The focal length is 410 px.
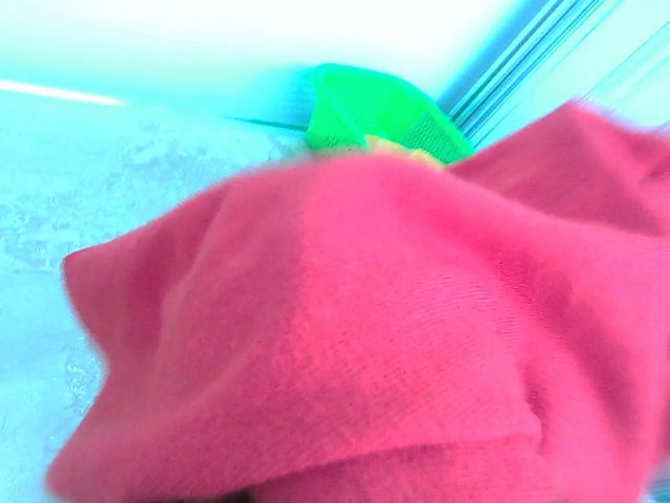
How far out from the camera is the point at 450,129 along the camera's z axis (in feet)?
2.19

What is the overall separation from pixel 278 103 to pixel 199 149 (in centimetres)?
22.2

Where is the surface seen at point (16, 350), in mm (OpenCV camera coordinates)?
(-215, 69, 275)

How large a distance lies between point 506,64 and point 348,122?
0.39 m

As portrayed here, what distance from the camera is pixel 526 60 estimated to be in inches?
27.02

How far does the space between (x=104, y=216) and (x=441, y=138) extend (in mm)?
520

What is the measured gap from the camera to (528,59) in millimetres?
685

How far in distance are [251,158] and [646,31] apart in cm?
58.1

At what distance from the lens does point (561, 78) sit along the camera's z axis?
0.66 m

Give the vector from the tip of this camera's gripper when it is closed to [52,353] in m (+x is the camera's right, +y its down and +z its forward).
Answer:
(-0.197, 0.040, 0.191)

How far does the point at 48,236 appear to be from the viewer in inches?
13.04

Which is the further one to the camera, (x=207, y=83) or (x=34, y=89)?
(x=207, y=83)

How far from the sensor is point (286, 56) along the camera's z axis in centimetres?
58.8

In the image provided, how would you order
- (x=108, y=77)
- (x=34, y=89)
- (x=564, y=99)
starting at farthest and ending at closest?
1. (x=564, y=99)
2. (x=108, y=77)
3. (x=34, y=89)

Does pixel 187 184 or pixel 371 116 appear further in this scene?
pixel 371 116

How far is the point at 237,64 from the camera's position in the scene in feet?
1.86

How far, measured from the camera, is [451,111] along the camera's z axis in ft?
2.62

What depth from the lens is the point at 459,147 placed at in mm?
656

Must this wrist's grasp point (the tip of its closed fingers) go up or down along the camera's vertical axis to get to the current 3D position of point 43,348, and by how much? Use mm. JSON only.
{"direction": "down", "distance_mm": 36}

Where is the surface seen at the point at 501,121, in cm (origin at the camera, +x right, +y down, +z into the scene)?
(31.1, -23.2, 73.6)

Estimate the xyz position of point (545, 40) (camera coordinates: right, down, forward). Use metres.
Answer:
(0.354, -0.343, 0.664)

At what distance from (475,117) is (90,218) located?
67.3 cm

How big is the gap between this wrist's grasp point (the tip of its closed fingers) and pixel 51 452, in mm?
256

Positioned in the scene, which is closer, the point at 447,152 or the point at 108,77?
the point at 108,77

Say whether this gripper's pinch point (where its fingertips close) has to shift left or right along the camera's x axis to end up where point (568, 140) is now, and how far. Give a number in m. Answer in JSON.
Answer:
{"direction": "right", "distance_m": 0.068}

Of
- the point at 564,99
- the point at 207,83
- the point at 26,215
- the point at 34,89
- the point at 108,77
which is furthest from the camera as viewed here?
the point at 564,99
